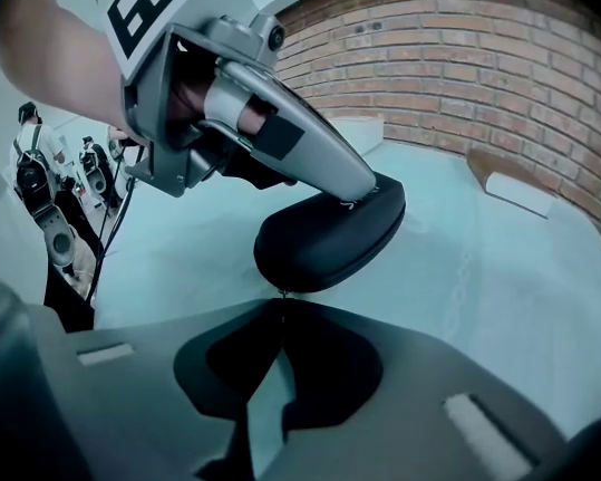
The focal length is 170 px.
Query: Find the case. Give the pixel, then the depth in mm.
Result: (320,237), 98 mm
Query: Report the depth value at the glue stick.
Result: No glue stick in view, so I can't say.
